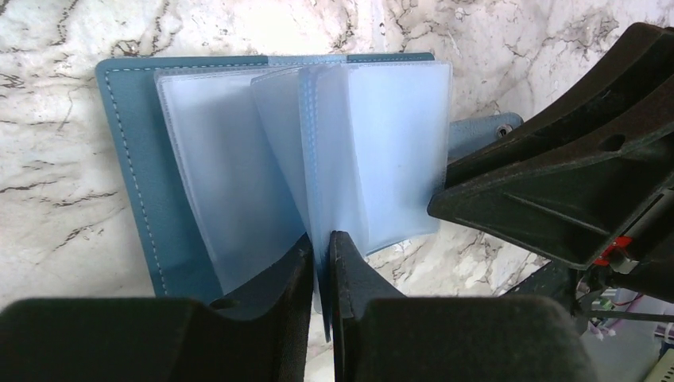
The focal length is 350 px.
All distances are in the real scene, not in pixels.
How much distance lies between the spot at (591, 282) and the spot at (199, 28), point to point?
440 mm
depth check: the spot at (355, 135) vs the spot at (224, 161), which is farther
the spot at (355, 135)
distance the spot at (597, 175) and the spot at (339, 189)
114 mm
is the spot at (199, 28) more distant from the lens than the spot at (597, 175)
no
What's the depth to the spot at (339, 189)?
155 mm
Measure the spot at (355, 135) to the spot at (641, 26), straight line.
135 mm
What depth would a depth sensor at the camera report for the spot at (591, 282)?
373 mm
